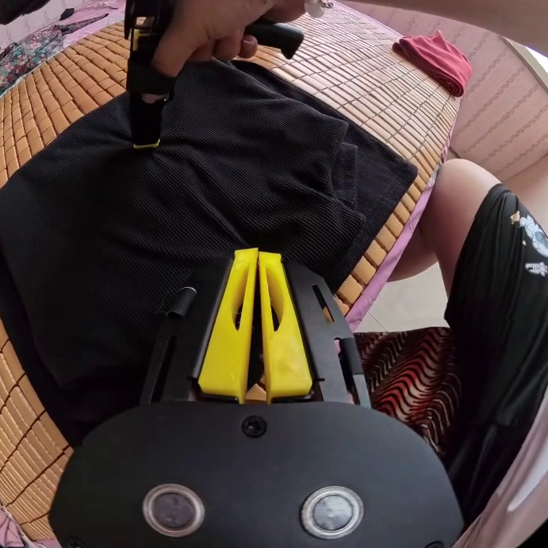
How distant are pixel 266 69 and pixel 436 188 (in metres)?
0.323

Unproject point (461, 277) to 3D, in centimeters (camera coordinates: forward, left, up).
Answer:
(24.4, -25.7, -1.2)

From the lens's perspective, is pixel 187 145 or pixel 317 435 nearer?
pixel 317 435

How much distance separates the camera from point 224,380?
6.5 cm

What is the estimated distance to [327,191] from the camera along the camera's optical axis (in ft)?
0.623

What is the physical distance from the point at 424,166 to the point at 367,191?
0.149m

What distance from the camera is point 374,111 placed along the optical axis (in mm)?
262

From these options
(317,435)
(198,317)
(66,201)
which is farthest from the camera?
(66,201)

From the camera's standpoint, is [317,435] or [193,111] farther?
[193,111]

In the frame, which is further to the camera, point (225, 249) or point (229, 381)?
point (225, 249)

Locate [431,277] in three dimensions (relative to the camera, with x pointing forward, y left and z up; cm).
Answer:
(107.0, -87.1, -4.0)

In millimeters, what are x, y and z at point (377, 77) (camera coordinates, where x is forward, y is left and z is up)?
(298, -208, 372)

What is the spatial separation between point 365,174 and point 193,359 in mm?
236

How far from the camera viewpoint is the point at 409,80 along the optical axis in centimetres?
33.5

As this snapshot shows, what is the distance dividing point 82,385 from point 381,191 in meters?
0.330

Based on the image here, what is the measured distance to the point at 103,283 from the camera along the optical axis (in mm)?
146

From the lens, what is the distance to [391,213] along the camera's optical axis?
0.208 meters

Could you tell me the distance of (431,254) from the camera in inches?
14.26

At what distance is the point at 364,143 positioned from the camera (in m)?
0.226

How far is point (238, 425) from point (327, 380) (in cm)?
3.1

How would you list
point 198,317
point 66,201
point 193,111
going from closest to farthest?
1. point 198,317
2. point 66,201
3. point 193,111

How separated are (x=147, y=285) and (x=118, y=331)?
0.042 meters

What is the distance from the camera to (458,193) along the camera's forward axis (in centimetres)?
26.0
